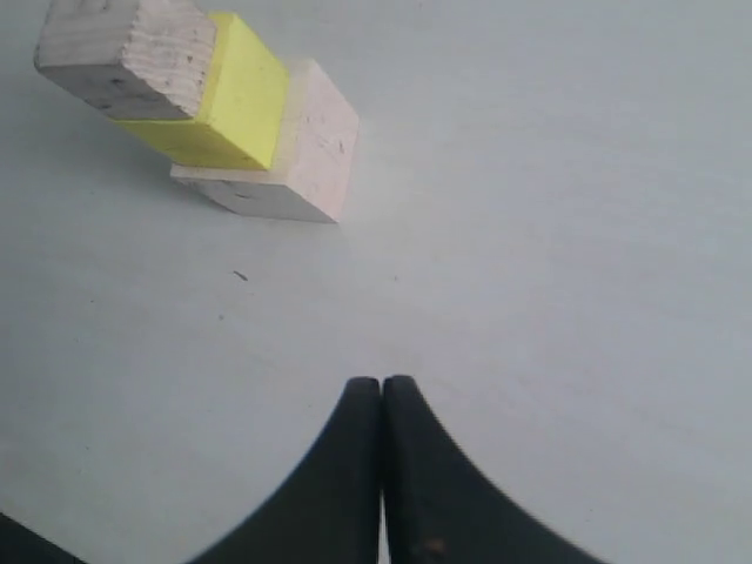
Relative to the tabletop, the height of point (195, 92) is 14.3 cm.
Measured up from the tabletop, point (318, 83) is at 6.6 cm.
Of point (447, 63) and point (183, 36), point (447, 63) is lower.
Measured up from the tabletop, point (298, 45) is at 0.0 cm.
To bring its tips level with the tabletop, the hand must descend 22.8 cm.
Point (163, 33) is 17.0 cm above the tabletop.
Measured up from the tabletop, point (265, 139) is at 9.0 cm.
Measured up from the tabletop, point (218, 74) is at 13.7 cm.
